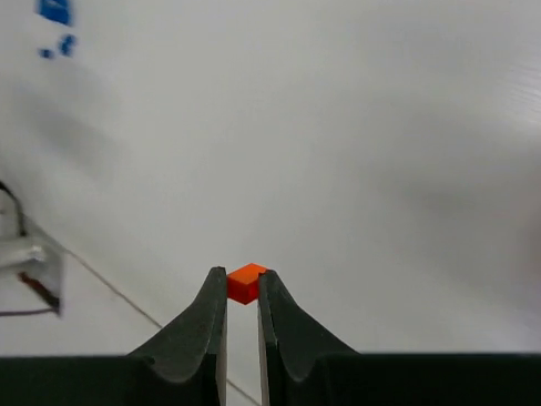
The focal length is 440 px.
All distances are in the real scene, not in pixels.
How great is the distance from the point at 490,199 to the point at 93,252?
0.502m

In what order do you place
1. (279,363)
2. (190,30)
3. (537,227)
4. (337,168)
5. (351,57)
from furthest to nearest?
(190,30) → (337,168) → (351,57) → (537,227) → (279,363)

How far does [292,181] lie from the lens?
394 millimetres

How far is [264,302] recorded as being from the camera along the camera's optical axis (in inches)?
4.42

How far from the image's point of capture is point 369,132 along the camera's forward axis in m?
0.346

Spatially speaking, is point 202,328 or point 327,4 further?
point 327,4

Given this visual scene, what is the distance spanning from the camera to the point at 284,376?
0.065 meters

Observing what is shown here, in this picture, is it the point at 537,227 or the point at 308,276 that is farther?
the point at 308,276

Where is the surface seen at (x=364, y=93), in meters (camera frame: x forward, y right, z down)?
(0.343, 0.072, -0.084)

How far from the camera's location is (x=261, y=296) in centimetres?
12.3

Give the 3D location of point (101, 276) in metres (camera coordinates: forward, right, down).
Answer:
(0.599, -0.238, 0.104)

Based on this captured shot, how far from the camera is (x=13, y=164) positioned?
69.2 centimetres

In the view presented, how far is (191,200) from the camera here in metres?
0.471

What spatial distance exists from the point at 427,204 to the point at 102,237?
1.407ft

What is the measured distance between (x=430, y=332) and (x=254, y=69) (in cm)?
26.8

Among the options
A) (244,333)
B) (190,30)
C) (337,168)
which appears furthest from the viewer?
(244,333)

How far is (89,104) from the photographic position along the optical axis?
21.50 inches

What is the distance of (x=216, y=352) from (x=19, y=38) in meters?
0.693

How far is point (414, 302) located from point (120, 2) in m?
0.433

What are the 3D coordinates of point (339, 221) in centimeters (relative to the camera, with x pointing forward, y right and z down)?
(37.4, 5.9, 1.6)

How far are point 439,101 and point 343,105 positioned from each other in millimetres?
74

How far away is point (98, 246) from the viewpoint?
0.590 metres

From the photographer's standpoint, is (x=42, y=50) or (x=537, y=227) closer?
(x=537, y=227)
